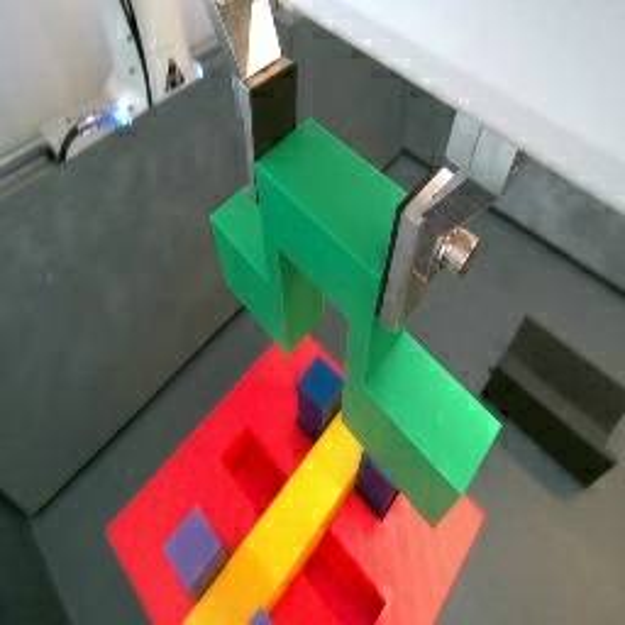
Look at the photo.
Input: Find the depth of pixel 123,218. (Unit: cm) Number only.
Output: 41.7
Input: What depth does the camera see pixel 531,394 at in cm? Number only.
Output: 38.4
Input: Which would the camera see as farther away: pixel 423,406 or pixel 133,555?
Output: pixel 133,555
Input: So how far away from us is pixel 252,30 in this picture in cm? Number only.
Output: 14.3
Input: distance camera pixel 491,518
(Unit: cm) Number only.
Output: 37.4
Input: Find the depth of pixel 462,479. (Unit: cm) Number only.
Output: 16.2
